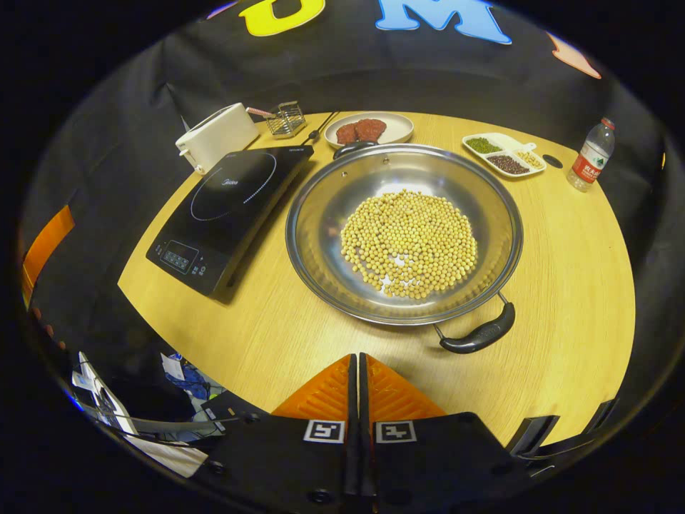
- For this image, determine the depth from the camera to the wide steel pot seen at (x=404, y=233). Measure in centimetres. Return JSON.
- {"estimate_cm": 29.7}
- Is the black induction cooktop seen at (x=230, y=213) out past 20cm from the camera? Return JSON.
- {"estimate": true}
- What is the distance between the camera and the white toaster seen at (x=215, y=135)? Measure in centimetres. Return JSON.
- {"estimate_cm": 45.3}
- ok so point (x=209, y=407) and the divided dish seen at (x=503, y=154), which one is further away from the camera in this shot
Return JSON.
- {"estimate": "point (x=209, y=407)"}
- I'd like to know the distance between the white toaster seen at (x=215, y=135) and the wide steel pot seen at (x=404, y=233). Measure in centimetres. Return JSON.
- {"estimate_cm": 55.8}
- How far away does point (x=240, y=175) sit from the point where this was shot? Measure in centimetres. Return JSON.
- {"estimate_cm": 40.0}
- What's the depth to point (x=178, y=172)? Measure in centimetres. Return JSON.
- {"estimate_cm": 90.4}
